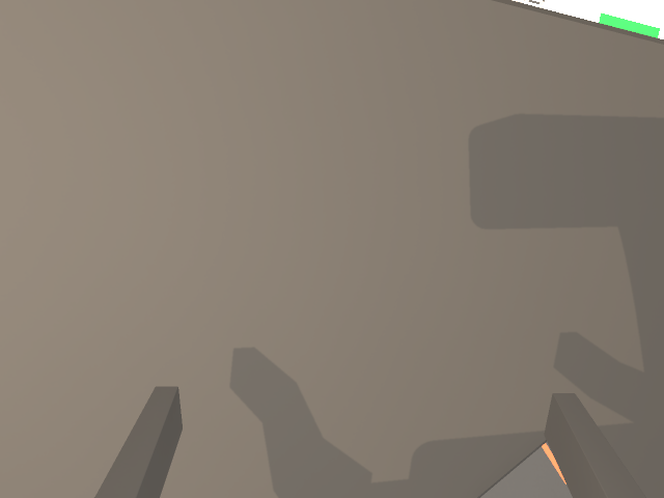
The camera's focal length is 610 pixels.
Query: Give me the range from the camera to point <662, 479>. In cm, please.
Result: approximately 20.1 centimetres
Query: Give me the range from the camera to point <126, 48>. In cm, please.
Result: approximately 13.7 centimetres
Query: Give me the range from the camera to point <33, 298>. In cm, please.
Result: approximately 14.0 centimetres
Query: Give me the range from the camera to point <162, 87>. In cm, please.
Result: approximately 14.0 centimetres
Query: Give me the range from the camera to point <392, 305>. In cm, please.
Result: approximately 16.5 centimetres
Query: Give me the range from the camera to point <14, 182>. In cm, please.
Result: approximately 13.5 centimetres
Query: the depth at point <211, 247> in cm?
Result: approximately 14.9 centimetres
